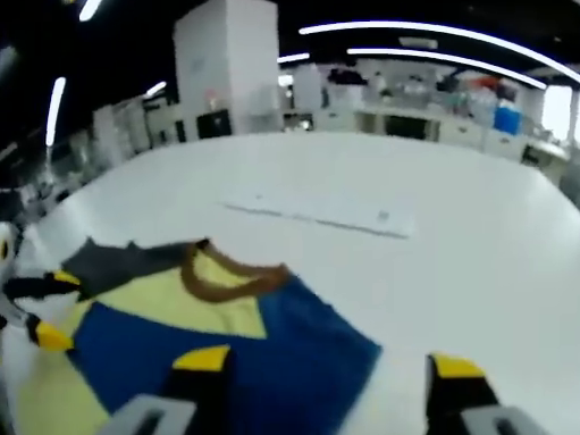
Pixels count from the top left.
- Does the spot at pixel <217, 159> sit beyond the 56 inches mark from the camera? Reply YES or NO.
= NO
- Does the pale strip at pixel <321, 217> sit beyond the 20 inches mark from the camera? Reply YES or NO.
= NO
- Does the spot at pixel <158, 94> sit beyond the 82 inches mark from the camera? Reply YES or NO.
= YES
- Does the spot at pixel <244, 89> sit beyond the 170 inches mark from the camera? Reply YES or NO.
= NO
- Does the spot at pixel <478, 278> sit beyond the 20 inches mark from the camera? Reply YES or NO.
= NO
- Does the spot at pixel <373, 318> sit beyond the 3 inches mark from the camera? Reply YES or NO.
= YES
